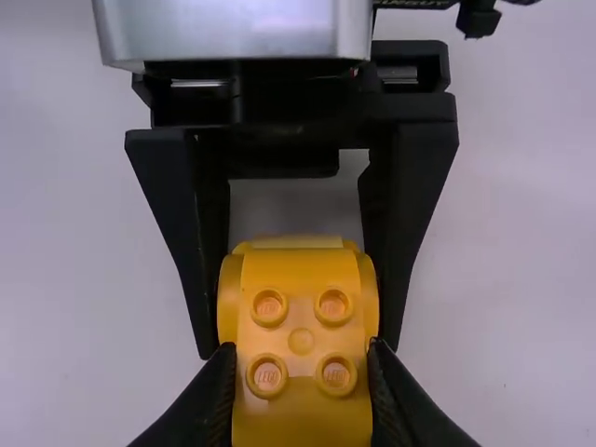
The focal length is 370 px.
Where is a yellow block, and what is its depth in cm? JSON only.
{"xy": [299, 297], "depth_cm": 9.4}
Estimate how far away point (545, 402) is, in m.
0.135
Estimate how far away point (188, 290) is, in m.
0.118
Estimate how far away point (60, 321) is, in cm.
14.8
